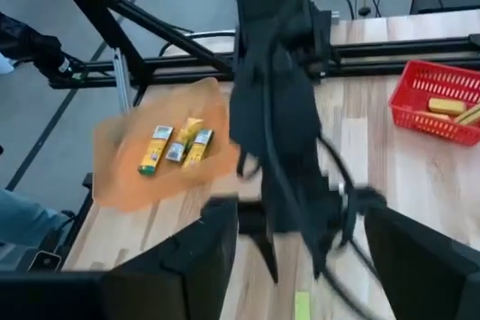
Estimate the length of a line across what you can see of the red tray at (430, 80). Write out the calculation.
Actual size ≈ 11.7 cm
Edge pixels: (438, 135), (457, 69)
Size in the image = sqrt((457 - 438)^2 + (135 - 69)^2) = 69 px
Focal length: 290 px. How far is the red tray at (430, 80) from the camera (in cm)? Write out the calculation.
Distance = focal length * actual size / size in the image = 290 * 11.7 / 69 = 49.2 cm
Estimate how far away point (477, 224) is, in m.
0.410
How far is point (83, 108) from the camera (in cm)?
205.8
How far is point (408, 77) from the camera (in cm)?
51.8
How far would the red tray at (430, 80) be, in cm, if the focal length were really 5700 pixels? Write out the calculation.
Distance = focal length * actual size / size in the image = 5700 * 11.7 / 69 = 966.5 cm
